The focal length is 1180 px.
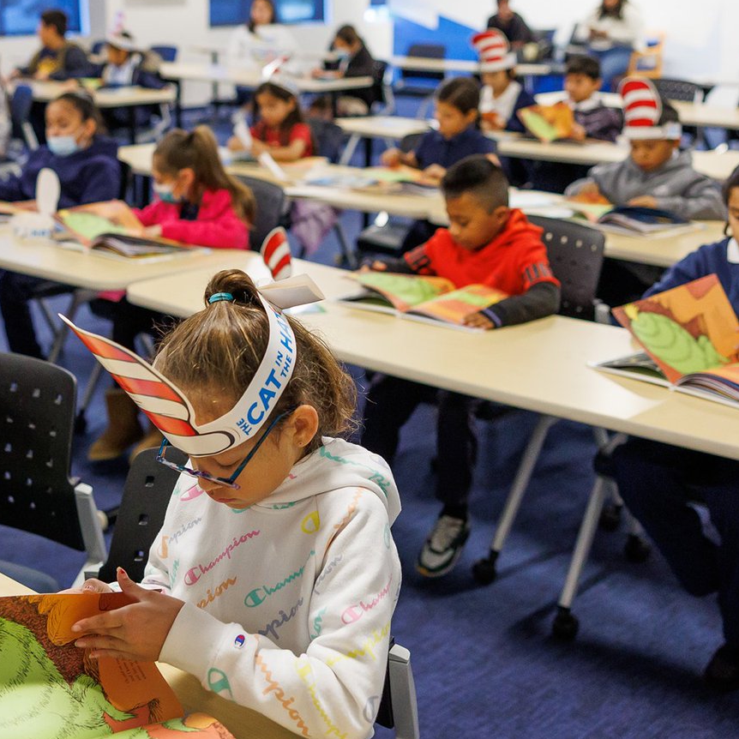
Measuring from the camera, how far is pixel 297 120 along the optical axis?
17.0 feet

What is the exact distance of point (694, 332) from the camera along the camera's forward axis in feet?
7.82

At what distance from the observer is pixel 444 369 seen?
243 centimetres

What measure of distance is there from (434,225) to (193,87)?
26.1 ft

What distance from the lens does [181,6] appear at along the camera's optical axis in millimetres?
11603

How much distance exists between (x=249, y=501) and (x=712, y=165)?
420 cm

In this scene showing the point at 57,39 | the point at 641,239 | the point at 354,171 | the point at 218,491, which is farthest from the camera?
the point at 57,39

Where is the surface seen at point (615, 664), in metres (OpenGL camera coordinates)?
(0.55, -0.66, -2.64)

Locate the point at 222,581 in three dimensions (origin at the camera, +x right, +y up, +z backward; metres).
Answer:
(-0.17, -0.25, -1.40)

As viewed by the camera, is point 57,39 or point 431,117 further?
point 431,117

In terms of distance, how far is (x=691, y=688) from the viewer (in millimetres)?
2548

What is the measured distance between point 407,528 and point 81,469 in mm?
1030

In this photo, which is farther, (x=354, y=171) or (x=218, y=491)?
(x=354, y=171)

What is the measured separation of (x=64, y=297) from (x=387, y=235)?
1638 mm

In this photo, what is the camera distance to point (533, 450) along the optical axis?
119 inches

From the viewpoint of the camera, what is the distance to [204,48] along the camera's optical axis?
10.5 m

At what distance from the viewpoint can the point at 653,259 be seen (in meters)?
3.40

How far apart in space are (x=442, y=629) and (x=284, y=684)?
64.1 inches

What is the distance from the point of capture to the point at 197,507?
4.76ft

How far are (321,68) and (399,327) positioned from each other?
300 inches

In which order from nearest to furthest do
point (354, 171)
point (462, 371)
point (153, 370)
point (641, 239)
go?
point (153, 370) → point (462, 371) → point (641, 239) → point (354, 171)

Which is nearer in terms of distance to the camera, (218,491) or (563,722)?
(218,491)

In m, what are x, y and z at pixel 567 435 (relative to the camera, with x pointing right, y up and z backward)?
(0.66, -0.22, -3.95)
